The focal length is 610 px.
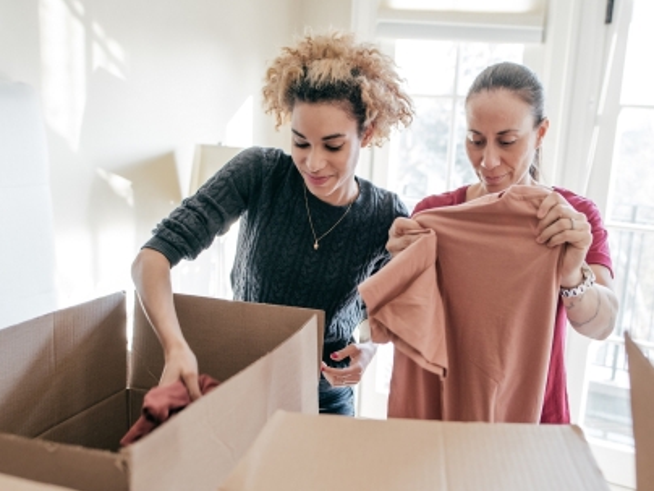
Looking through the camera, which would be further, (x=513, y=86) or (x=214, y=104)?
(x=214, y=104)

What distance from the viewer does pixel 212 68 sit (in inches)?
96.1

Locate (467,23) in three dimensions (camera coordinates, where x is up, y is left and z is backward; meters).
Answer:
(0.86, -0.55, -2.39)

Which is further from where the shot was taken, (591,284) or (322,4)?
(322,4)

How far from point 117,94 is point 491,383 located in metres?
1.52

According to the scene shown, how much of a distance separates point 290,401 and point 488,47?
211 centimetres

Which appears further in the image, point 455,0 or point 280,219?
point 455,0

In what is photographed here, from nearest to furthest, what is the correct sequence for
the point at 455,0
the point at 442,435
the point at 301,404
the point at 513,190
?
the point at 442,435
the point at 301,404
the point at 513,190
the point at 455,0

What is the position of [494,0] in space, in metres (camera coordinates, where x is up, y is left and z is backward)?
(0.93, -0.65, -2.34)

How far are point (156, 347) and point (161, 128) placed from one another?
1.44 m

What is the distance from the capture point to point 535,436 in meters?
0.55

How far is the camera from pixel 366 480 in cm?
47

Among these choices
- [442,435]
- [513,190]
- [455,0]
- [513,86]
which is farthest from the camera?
[455,0]

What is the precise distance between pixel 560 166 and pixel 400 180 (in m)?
0.72

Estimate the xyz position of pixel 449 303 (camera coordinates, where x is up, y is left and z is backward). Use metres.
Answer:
(-0.10, -0.21, -1.04)

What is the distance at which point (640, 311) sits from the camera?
2.24 meters

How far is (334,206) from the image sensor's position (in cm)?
132

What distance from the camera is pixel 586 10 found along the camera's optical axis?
220 cm

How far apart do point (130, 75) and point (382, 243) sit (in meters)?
1.16

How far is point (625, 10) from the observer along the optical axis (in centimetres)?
216

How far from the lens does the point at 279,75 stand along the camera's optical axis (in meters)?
1.31

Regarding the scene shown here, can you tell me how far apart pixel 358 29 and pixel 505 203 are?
1.83m

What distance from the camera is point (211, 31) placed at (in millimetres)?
2414
